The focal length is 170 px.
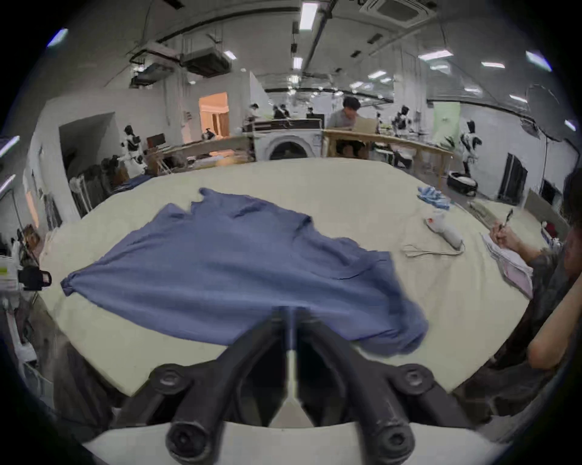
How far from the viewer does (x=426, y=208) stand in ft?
1.430

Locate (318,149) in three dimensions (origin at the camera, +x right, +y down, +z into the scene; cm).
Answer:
(24.4, -73.9, 141.2)

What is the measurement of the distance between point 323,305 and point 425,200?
58.0 cm

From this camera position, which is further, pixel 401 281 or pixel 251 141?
pixel 251 141

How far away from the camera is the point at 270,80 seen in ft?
17.968

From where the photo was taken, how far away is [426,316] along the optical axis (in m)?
0.169

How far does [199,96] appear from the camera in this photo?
429.2cm

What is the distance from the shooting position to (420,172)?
3.256 meters

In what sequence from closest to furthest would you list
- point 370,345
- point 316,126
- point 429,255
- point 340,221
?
1. point 370,345
2. point 429,255
3. point 340,221
4. point 316,126

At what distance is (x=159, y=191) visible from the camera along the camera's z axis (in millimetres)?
663

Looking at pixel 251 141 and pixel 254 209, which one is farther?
pixel 251 141

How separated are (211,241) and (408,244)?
387mm

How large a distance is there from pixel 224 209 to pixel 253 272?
23.2 centimetres

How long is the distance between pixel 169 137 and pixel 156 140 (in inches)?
32.58

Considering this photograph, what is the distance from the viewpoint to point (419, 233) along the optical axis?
1.059ft

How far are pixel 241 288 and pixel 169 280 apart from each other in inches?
4.95

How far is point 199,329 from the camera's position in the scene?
0.168 meters

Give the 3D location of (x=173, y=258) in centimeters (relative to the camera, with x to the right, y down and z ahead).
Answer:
(-21.3, 4.7, 26.4)

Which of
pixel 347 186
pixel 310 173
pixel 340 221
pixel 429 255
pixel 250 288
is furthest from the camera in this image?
pixel 310 173

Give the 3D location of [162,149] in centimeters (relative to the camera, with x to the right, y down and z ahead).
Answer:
(-376.7, -243.0, 374.5)

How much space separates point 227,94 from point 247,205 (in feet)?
21.575

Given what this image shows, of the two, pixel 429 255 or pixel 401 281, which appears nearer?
pixel 401 281

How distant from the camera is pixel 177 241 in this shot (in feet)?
0.990
